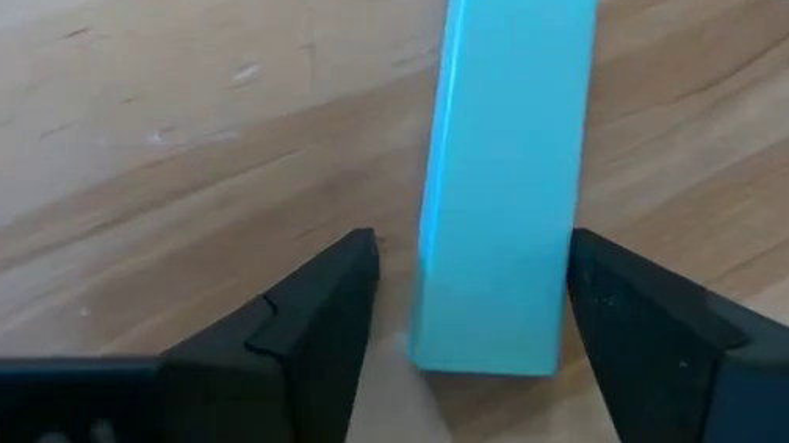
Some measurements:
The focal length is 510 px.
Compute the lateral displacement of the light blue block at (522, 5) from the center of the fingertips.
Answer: Right: 0.8 cm.
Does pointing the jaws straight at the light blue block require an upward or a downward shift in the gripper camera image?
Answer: Up.
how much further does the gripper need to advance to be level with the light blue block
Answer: 0.9 cm.
